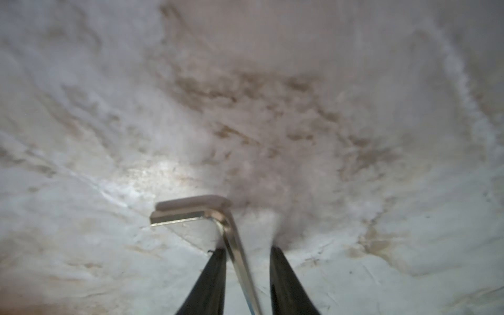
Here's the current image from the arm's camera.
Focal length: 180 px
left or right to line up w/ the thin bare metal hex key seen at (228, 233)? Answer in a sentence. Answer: That's left.
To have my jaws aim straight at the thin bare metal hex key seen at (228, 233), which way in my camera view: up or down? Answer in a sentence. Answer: Head up to aim at the thin bare metal hex key seen at (228, 233).
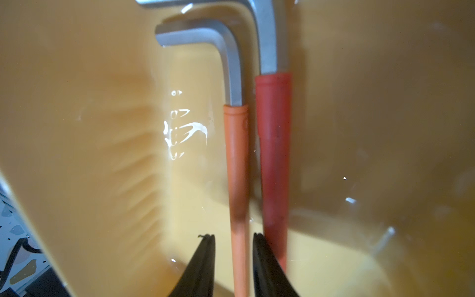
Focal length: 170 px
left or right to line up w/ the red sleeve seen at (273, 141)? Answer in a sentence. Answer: That's right.
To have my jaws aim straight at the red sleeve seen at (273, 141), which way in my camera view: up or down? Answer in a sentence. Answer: Head up to aim at the red sleeve seen at (273, 141).
